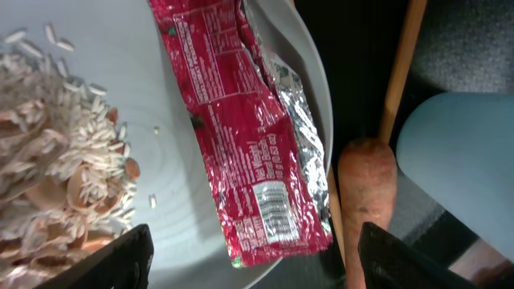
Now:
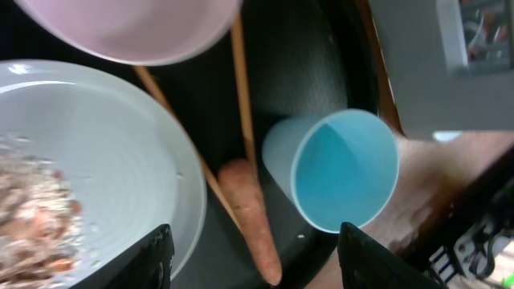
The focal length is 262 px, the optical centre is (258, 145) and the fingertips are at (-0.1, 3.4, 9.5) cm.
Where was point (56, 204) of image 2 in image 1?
[106, 162]
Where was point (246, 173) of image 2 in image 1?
[392, 166]
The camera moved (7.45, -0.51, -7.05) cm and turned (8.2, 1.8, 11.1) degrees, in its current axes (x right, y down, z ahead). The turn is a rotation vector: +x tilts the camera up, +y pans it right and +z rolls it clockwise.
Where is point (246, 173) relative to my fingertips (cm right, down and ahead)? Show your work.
Same point in image 1: (392, 166)
Lens distortion: small
With the camera's turn undone = (392, 166) rotated by (-8.2, -1.8, -11.1) degrees = (389, 178)
Parallax in x = 389 - 246 = 143 px
Pixels from centre = 389 - 258 = 131 px
Depth = (focal length * move right - pixels from centre * move ahead) / parallax = (262 * 7.45 - 131 * (-7.05)) / 143 = (1951.9 - (-923.55)) / 143 = 2875.45 / 143 = 20.1 cm
Right of the camera = (x - centre x) * depth / focal length = (246 - 258) * 20.1 / 262 = -0.9 cm
Down from the camera = (y - centre y) * depth / focal length = (173 - 145) * 20.1 / 262 = 2.1 cm
From the fingertips = (right, down, depth) - fingertips = (-0.9, 2.1, 20.1) - (-0.1, 3.4, 9.5) = (-0.8, -1.3, 10.6) cm
Between the fingers? no
